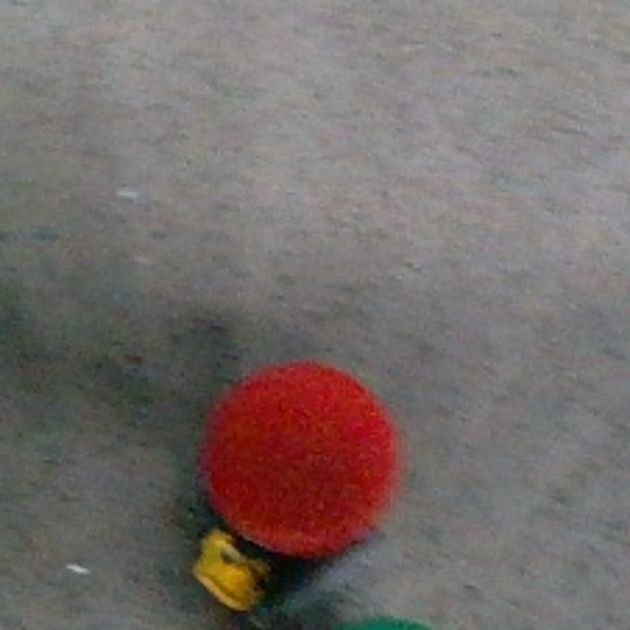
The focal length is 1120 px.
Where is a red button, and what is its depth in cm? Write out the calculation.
Position in the image: (299, 461)
Edges: (212, 413), (389, 501)
Size in pixels = √((389 - 212)² + (501 - 413)²) = 198 px
True size ≈ 3.7 cm
Distance = focal length · true size / size in pixels = 1120 · 3.7 / 198 = 20.9 cm
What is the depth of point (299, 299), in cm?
29.7
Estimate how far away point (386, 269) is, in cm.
30.3
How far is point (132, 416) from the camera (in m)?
0.277
